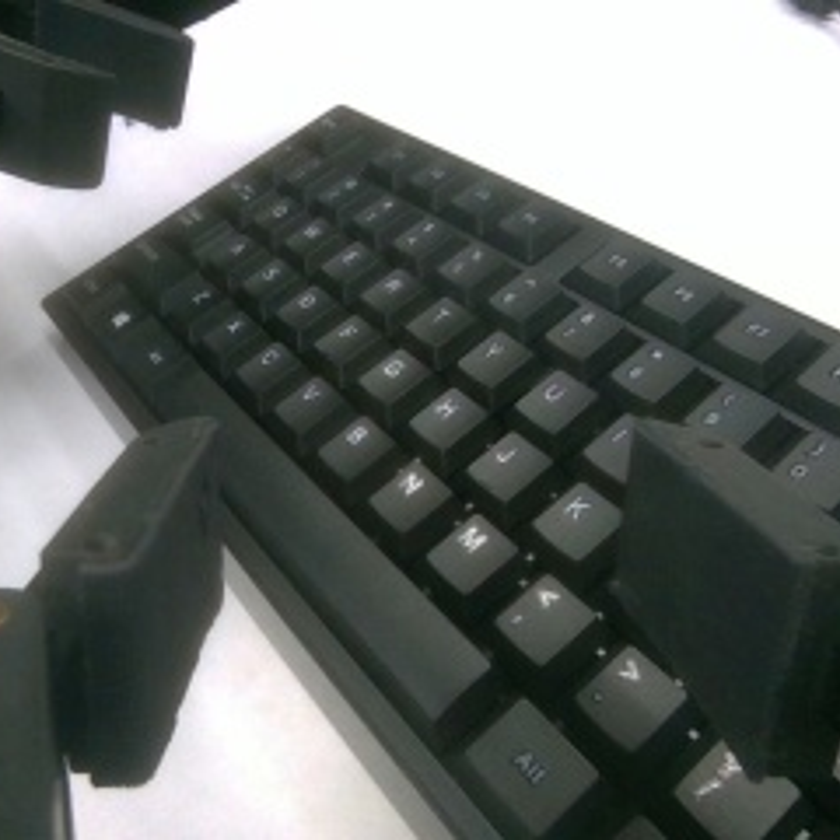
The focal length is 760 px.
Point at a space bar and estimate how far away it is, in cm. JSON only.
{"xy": [428, 666], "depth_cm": 13.6}
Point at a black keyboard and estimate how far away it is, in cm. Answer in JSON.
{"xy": [428, 337], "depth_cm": 18.6}
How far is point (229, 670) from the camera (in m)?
0.17
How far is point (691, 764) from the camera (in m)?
0.12
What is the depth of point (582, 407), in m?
0.16
